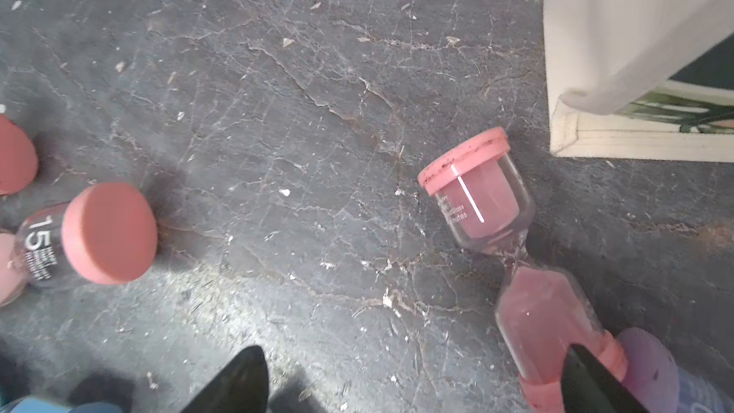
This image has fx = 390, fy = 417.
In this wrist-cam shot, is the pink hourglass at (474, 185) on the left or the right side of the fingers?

Right

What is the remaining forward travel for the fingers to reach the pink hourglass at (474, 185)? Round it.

7 centimetres

